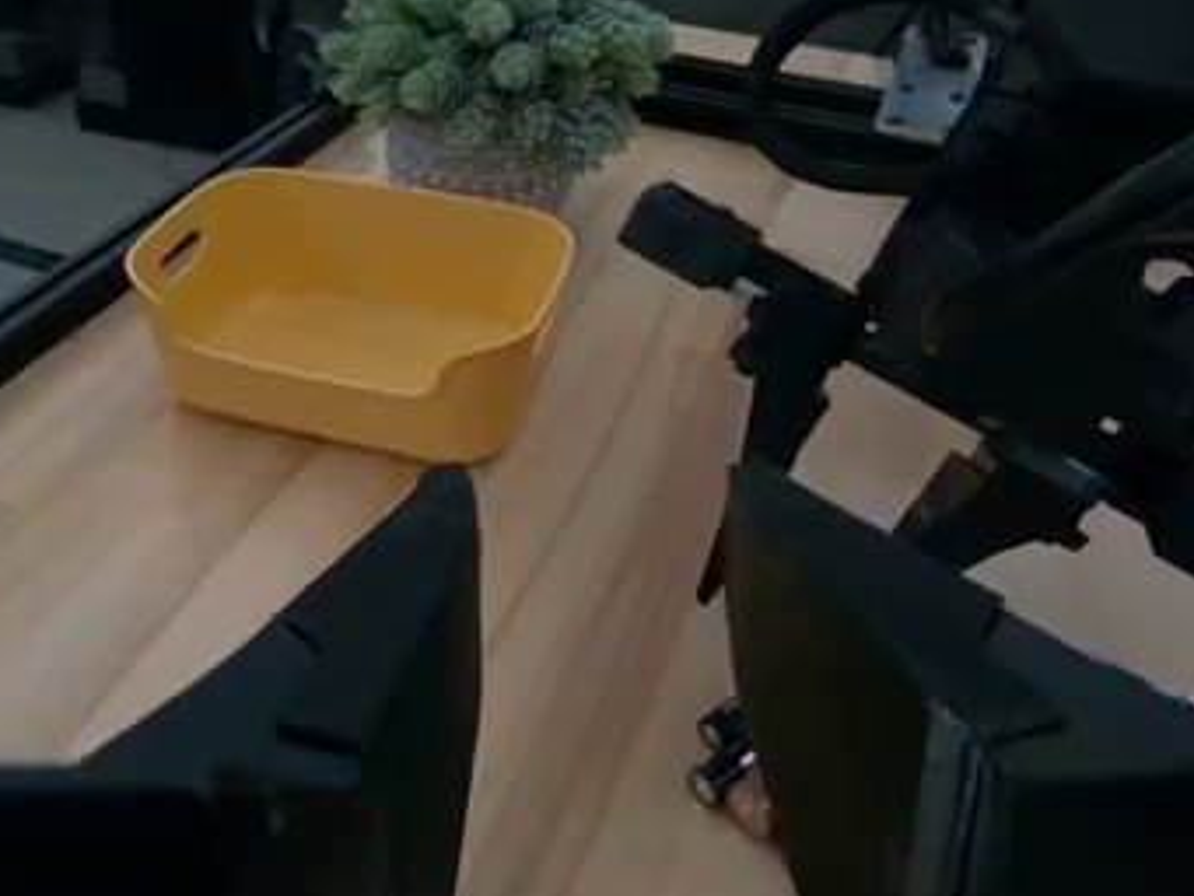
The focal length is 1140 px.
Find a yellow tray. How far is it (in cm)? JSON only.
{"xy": [344, 295], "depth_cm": 48.7}
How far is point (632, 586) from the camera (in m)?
0.36
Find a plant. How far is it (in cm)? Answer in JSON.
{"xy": [491, 54], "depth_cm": 47.6}
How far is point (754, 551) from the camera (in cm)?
9.2
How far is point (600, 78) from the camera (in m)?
0.49
